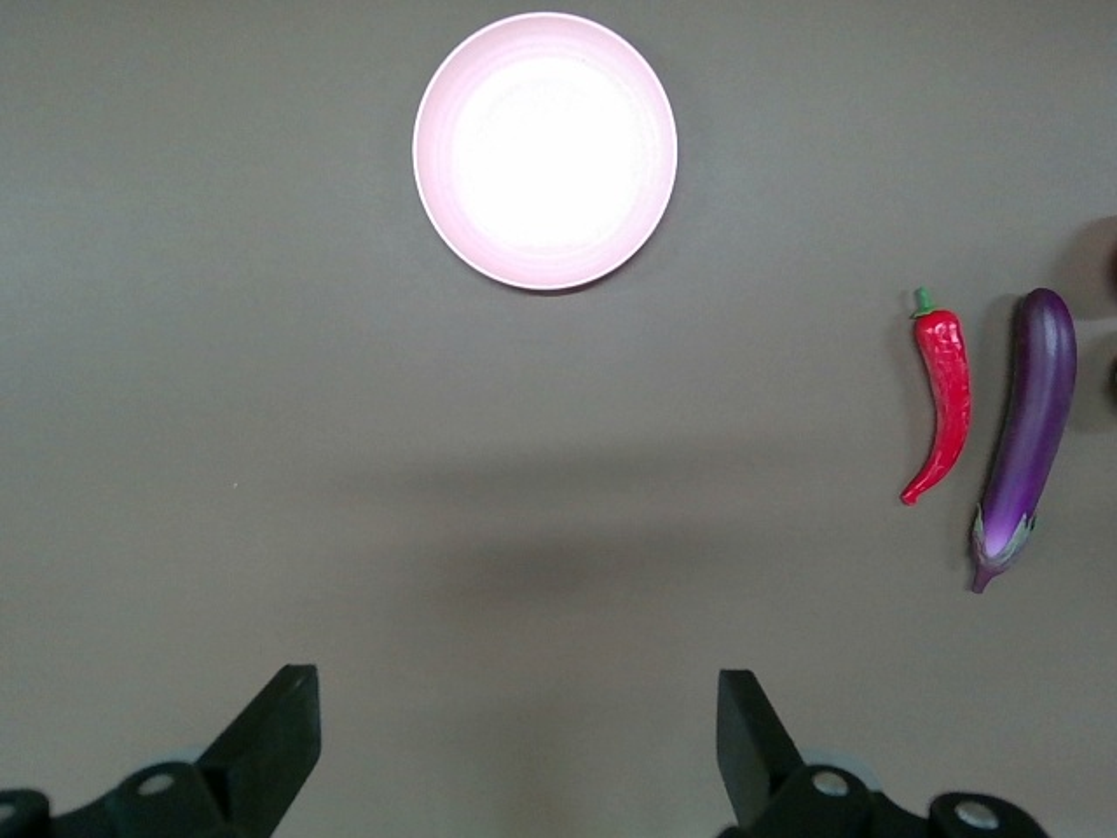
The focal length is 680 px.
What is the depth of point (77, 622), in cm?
59.6
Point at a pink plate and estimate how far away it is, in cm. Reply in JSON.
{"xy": [545, 149], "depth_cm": 51.9}
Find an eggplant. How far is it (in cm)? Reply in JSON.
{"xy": [1044, 353], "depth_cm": 50.6}
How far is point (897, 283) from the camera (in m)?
0.536
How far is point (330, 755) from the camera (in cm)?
61.2
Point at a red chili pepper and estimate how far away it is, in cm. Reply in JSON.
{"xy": [939, 341], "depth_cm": 52.1}
